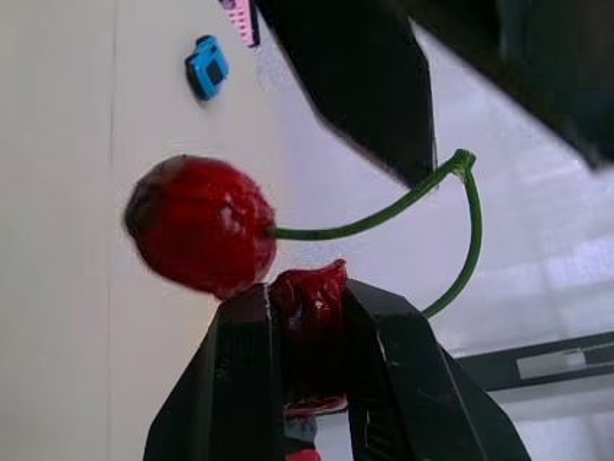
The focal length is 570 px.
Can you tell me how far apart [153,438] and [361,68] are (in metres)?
0.09

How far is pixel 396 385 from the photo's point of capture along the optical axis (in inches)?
2.60

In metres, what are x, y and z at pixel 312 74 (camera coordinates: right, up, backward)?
(0.001, 0.033, -0.124)

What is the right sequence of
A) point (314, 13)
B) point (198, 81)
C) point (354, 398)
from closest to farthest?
point (354, 398), point (314, 13), point (198, 81)

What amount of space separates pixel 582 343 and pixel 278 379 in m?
0.72

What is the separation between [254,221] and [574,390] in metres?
0.72

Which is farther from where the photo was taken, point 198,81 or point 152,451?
point 198,81

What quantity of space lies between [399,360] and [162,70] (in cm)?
47.9

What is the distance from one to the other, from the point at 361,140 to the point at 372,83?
0.040 ft

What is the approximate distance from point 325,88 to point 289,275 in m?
0.05

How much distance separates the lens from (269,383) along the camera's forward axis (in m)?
0.07

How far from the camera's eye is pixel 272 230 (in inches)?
4.45

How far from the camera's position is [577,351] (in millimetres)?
692

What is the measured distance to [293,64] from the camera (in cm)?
12.4

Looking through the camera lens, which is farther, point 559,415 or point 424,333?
point 559,415

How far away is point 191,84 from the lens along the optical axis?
21.77 inches

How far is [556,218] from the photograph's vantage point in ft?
2.60

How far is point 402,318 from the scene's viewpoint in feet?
0.25

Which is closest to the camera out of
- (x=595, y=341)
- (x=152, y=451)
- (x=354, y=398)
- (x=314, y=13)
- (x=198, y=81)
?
(x=152, y=451)

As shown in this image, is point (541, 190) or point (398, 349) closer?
point (398, 349)

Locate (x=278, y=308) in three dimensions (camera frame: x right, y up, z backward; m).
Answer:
(-0.005, -0.013, -0.091)

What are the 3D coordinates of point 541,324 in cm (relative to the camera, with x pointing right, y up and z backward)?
(29.7, -12.0, -74.7)

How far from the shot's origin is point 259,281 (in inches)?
4.42
